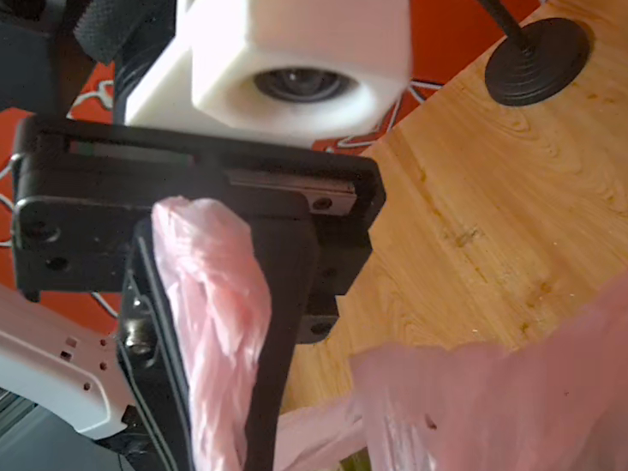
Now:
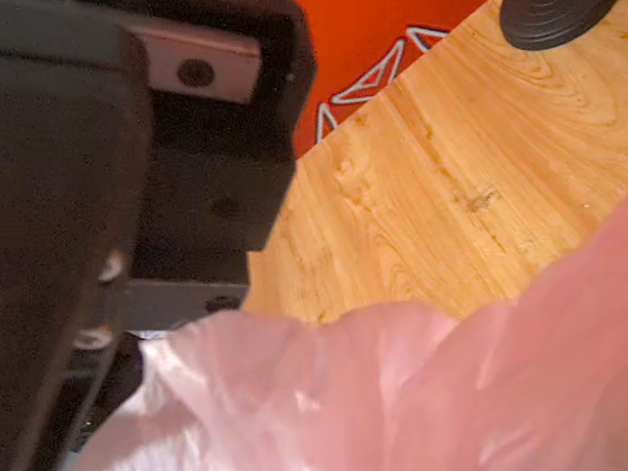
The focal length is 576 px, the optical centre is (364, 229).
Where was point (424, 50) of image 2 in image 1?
[420, 101]
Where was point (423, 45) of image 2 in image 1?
[419, 96]
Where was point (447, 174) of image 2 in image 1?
[438, 213]
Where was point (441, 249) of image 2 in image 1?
[432, 279]
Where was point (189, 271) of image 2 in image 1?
moved
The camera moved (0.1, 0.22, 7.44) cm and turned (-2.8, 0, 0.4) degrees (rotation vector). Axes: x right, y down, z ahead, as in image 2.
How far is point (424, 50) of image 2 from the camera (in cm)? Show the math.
Same point in image 1: (420, 101)
Lens distortion: small, but non-square pixels can throw off triangulation
Estimated depth ~ 71.0 cm
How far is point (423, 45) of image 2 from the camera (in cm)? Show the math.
Same point in image 1: (419, 96)
Lens distortion: small, but non-square pixels can throw off triangulation
Estimated depth ~ 70.8 cm
